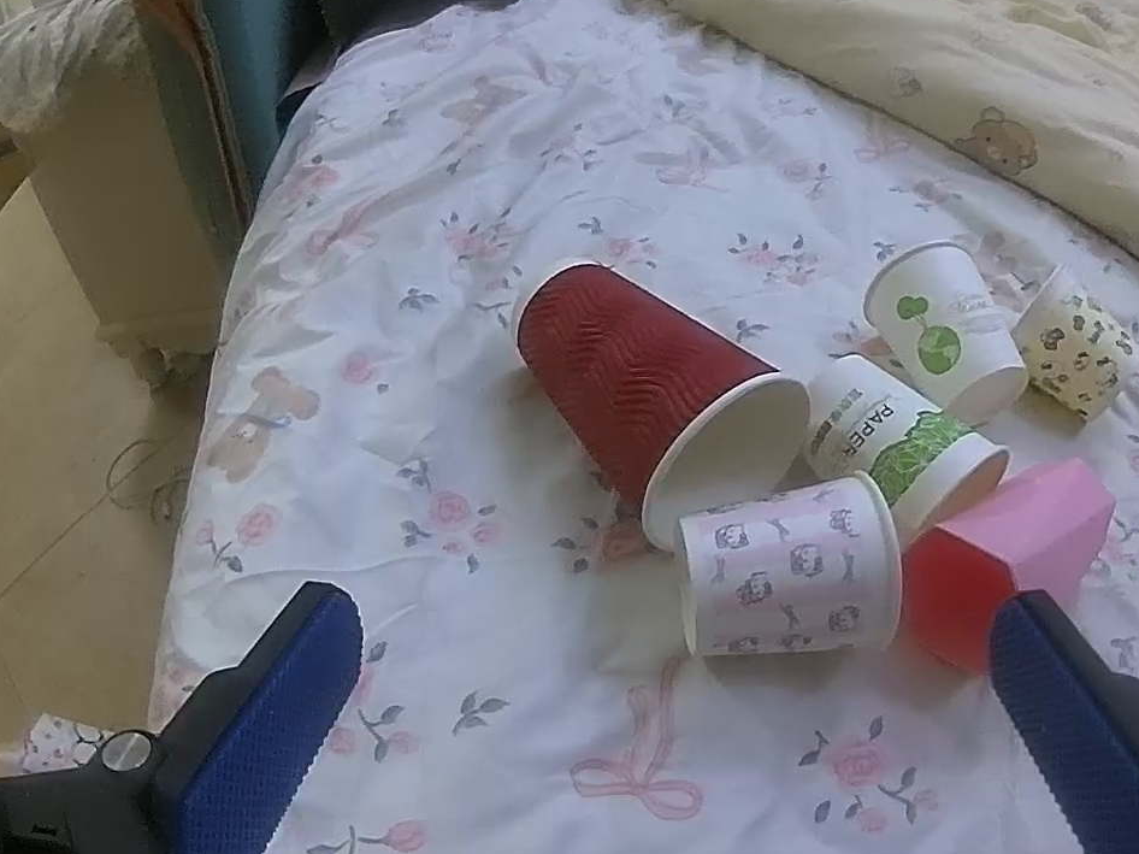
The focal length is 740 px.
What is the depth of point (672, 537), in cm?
28.3
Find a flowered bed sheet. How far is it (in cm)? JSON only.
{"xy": [549, 813], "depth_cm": 22.4}
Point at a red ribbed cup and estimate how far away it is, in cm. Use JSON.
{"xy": [645, 380], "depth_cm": 27.8}
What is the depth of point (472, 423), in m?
0.34
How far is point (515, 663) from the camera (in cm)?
26.4
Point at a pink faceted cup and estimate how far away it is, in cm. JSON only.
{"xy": [1013, 560], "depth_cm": 24.3}
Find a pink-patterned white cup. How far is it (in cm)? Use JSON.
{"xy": [790, 566], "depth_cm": 24.1}
